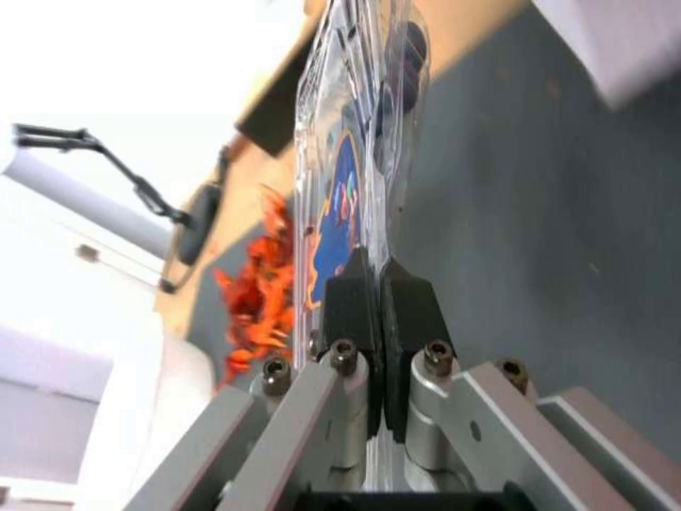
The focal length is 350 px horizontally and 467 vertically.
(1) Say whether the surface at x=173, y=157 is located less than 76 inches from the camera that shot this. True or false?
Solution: true
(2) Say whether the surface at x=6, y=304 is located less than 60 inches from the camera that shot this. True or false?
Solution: true
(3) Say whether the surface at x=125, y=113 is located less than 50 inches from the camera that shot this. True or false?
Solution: true
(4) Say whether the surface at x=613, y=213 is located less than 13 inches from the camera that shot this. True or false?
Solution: true
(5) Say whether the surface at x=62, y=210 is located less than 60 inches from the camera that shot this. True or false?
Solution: true
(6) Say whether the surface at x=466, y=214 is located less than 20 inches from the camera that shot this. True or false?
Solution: true
